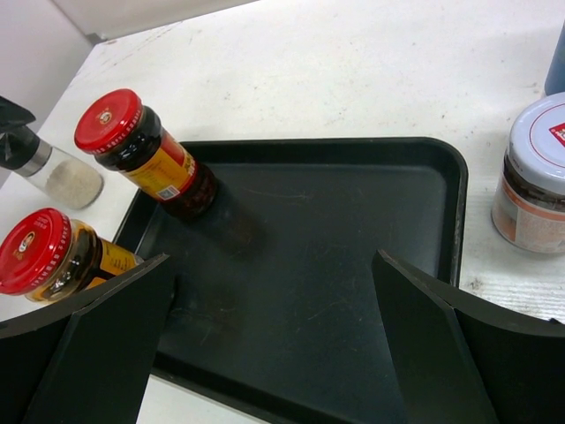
* **tool tip to the tray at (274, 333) along axis (metres):** 0.028
* **the red-lidded jar at (120, 130) separation from fingertips (metres):** 0.197
* **fingers to the white-lidded jar at (528, 208) forward along the gripper's pointing direction (metres):** 0.050
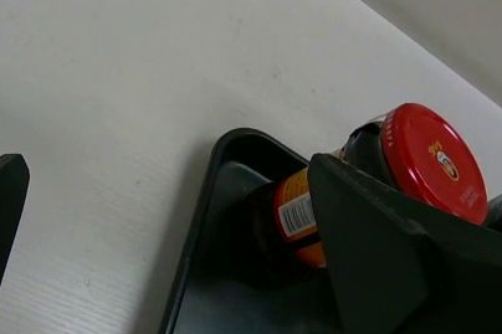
* **tool tip to the red-lidded dark jar at (411, 150) along axis (metres):** 0.045
* **the tray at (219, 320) separation from fingertips (metres):** 0.171
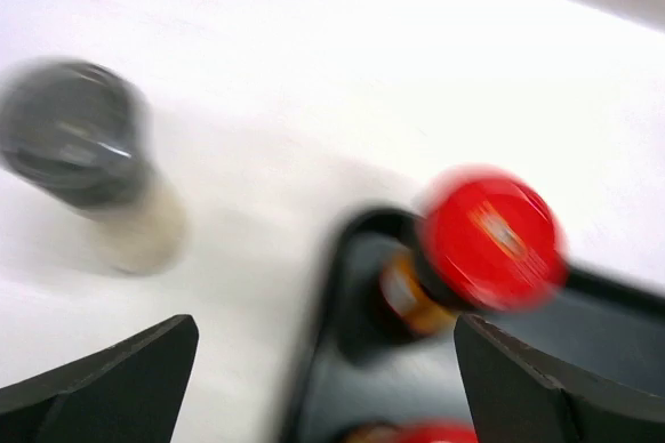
* **tool tip to the tray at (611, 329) along axis (metres):** 0.105
